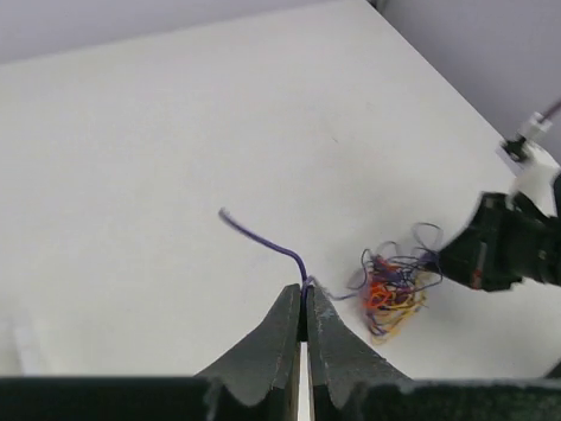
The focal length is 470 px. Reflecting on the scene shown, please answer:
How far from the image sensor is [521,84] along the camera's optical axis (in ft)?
2.51

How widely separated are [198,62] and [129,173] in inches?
9.03

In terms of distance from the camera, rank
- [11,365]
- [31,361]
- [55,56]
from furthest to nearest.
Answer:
1. [55,56]
2. [11,365]
3. [31,361]

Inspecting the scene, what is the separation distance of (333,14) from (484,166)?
1.268 feet

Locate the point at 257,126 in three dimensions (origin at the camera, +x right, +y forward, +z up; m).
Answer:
(-0.030, 0.658, 0.116)

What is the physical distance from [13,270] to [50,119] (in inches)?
8.21

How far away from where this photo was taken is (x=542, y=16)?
0.70 meters

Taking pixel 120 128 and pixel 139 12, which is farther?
pixel 139 12

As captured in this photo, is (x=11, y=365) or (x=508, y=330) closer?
(x=11, y=365)

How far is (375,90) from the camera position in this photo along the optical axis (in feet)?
2.49

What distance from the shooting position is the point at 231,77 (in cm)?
70.4

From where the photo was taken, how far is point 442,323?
0.54 meters

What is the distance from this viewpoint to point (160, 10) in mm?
701

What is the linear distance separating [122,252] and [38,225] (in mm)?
92

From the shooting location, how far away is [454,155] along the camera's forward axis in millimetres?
713

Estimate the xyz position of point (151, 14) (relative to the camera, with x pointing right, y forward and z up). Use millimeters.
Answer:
(-185, 697, 280)

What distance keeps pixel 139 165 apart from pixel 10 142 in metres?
0.15

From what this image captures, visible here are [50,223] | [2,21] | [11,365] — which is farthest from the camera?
[2,21]

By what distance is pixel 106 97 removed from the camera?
24.86 inches

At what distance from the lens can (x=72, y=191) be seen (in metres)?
0.54

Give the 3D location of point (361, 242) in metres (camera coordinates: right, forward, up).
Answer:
(0.102, 0.582, -0.041)

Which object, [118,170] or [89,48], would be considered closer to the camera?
[118,170]

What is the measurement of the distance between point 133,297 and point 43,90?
312 mm
